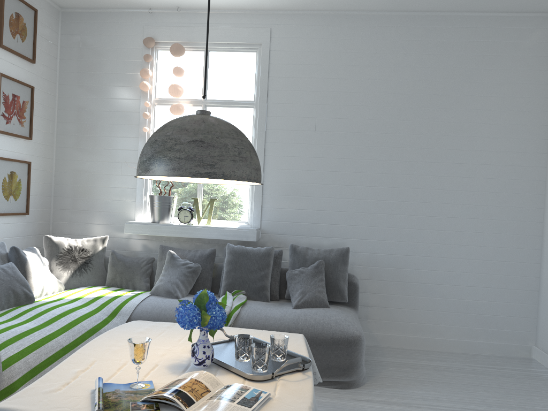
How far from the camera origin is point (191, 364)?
7.45 feet

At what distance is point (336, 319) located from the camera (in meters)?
4.18

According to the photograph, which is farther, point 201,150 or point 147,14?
point 147,14

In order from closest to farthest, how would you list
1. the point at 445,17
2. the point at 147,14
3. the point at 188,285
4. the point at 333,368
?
the point at 333,368 < the point at 188,285 < the point at 445,17 < the point at 147,14

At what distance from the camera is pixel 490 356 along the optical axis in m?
5.07

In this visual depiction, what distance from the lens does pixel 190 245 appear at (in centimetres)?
549

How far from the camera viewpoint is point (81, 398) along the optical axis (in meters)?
1.82

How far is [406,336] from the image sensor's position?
5.23 m

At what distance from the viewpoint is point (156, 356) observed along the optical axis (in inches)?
93.0

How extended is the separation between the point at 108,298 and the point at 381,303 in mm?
2871

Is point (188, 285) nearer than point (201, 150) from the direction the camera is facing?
No

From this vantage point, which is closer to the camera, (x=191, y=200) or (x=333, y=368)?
(x=333, y=368)

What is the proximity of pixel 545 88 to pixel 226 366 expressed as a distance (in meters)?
4.71

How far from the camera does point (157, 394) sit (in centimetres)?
180

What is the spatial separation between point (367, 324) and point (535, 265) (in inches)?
74.9

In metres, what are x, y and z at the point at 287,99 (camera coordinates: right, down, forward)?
(0.15, -1.30, 5.36)

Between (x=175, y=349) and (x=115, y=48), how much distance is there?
4267mm

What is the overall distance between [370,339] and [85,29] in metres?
4.86

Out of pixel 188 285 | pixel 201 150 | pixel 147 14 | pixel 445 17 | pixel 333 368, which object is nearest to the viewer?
pixel 201 150

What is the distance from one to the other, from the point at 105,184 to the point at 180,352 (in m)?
3.65

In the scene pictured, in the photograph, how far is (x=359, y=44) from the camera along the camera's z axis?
5.26 m

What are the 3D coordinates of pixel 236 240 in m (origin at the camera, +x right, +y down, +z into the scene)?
(-0.41, 0.28, 5.14)

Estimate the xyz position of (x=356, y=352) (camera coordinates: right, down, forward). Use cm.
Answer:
(68, 116, 395)
